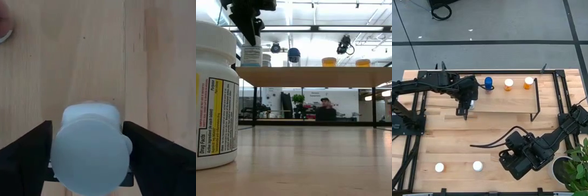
Prompt: What vertical offset, in the gripper frame, lies between the shelf board at pixel 79,54 and the gripper's approach axis? Tell me briefly.
Response: Roughly 3.8 centimetres up.

Prompt: how far ahead along the gripper direction is the shelf board at pixel 79,54
Tell me briefly.
Response: 7.4 centimetres or so.

Prompt: What side-to-side motion aligns the claw with the shelf board at pixel 79,54? Tell me briefly.
Response: Close to 0.6 centimetres to the left.

